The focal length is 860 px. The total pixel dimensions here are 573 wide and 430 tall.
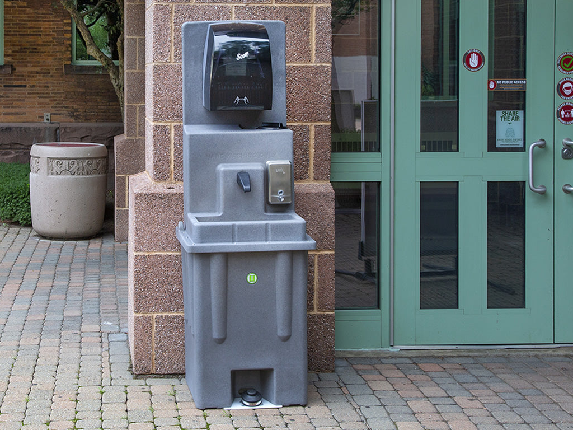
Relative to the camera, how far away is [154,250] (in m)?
5.00

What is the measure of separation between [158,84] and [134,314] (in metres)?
1.35

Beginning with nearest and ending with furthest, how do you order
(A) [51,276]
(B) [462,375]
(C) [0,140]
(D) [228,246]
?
(D) [228,246] < (B) [462,375] < (A) [51,276] < (C) [0,140]

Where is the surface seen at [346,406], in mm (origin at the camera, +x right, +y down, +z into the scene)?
(327, 1039, 4698)

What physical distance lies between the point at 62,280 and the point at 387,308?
12.0 ft

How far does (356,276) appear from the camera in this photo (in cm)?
569

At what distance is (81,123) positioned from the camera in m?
14.2

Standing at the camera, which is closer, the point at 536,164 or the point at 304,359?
the point at 304,359

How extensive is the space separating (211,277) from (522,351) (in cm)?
247

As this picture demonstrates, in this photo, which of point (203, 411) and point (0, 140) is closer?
point (203, 411)

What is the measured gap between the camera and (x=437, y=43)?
18.4 ft

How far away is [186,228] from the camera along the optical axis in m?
4.76

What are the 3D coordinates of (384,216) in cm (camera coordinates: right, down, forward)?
(63, 1, 558)

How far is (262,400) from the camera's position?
15.3ft

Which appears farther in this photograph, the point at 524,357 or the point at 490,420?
the point at 524,357

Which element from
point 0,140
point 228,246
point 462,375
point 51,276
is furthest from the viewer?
point 0,140

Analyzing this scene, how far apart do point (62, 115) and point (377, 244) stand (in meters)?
9.90

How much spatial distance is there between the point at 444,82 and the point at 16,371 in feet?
10.6

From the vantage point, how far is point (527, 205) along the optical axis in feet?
18.7

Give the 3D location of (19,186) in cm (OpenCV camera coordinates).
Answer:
(-355, -38, 1133)

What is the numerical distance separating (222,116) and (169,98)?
0.38 meters

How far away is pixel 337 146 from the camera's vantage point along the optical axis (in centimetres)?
555

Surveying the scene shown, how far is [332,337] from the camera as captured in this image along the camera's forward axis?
529 cm
